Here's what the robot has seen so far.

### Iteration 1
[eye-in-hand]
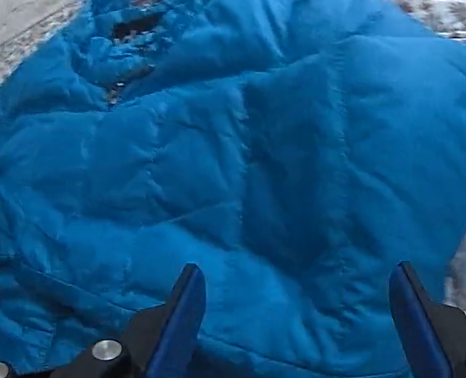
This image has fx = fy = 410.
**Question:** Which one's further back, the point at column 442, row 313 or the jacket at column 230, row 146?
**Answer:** The jacket at column 230, row 146.

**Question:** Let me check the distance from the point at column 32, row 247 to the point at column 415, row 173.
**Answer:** 26.8 cm.

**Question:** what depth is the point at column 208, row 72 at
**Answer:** 26.3 cm.

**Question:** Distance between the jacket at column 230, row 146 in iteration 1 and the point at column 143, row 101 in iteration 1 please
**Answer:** 9.1 cm.


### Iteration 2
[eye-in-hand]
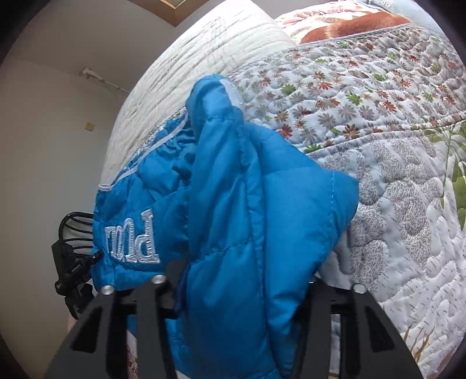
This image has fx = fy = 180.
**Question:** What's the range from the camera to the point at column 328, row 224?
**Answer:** 7.1 cm.

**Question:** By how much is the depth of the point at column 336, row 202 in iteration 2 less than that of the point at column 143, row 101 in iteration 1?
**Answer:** 20.2 cm.

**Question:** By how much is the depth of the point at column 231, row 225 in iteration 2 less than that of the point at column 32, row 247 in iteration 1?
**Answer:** 19.9 cm.

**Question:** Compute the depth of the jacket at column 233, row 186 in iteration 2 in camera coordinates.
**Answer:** 8.6 cm.

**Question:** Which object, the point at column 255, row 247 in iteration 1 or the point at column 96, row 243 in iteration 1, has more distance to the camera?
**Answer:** The point at column 96, row 243 in iteration 1.

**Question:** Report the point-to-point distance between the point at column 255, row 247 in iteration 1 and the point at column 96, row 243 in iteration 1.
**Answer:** 10.9 cm.

